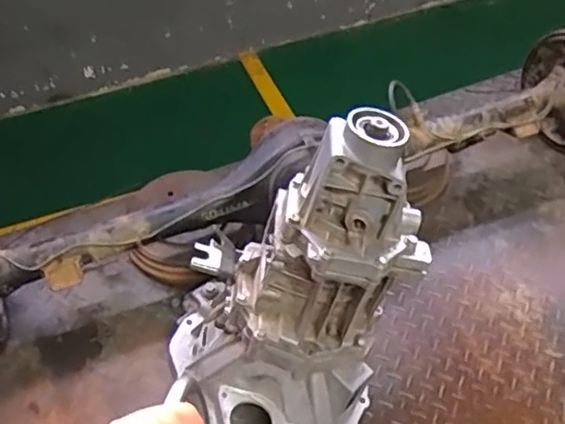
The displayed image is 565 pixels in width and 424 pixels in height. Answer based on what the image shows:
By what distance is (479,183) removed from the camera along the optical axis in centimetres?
139.5

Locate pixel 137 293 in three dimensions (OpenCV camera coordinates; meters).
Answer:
(-0.286, 0.160, 1.198)

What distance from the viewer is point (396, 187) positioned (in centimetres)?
72.1

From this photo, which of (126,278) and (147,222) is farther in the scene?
(126,278)

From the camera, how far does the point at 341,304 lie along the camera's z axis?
854 millimetres

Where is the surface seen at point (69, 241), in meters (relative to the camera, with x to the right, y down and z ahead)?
(-0.365, 0.051, 1.035)

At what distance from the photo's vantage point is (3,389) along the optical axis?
107.0cm

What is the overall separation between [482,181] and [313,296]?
736mm

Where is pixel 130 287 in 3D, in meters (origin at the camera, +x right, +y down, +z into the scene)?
(-0.299, 0.149, 1.196)

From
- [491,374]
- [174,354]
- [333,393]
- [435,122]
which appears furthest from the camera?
[435,122]

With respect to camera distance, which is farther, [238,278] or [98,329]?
[98,329]

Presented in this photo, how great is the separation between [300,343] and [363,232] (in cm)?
20.7

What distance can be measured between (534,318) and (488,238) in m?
0.19

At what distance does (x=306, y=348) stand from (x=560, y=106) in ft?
2.85

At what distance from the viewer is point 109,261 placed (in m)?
1.21

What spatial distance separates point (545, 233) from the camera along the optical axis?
1.32m

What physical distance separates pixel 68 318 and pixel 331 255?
0.65 meters

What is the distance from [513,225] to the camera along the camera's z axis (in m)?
1.32

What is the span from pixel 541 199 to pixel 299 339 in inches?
30.59

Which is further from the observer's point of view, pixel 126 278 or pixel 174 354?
pixel 126 278

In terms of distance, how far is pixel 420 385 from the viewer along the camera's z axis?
43.04 inches

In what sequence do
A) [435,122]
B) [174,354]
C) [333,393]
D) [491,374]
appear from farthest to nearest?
[435,122], [491,374], [174,354], [333,393]

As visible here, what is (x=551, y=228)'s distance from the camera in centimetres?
132.5
